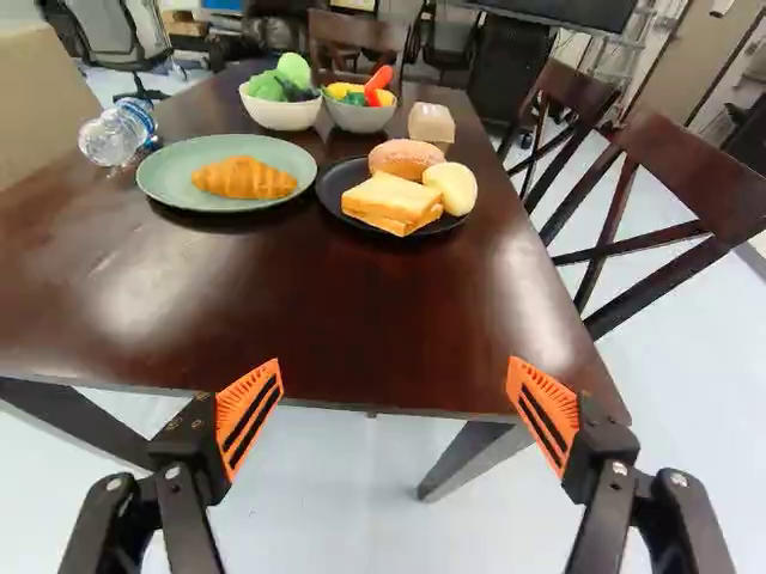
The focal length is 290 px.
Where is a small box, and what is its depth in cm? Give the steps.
Pixel: (430, 123)
Edges: (408, 122), (454, 122)
Apparent size = 454 - 408 = 46 px
Real size ~ 9.4 cm
Distance from the camera = focal length * real size / apparent size = 290 * 9.4 / 46 = 59.3 cm
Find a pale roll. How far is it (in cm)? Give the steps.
Pixel: (453, 187)
Edges: (440, 196), (472, 171)
Apparent size = sqrt((472 - 440)**2 + (196 - 171)**2) = 41 px
Real size ~ 6.4 cm
Distance from the camera = focal length * real size / apparent size = 290 * 6.4 / 41 = 45.3 cm
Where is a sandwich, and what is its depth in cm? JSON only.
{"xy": [389, 200], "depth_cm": 37.3}
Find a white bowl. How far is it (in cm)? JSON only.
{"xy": [283, 114], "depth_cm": 56.0}
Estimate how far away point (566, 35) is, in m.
3.073
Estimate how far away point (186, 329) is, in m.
0.268
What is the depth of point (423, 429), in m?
0.895
